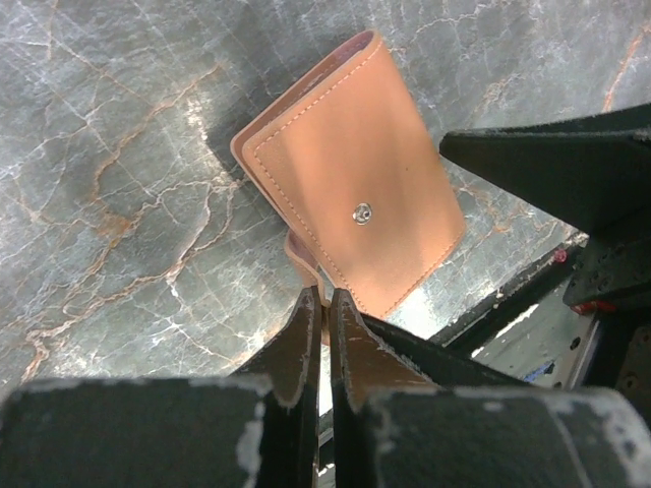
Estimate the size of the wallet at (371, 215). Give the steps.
Physical size: about 10.3 cm
Opposite edges: (299, 80), (411, 290)
Size in pixels = sqrt((411 - 299)^2 + (290 - 80)^2) = 238 px
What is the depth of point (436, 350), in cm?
13.4
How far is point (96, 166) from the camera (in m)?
0.144
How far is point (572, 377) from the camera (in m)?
0.163
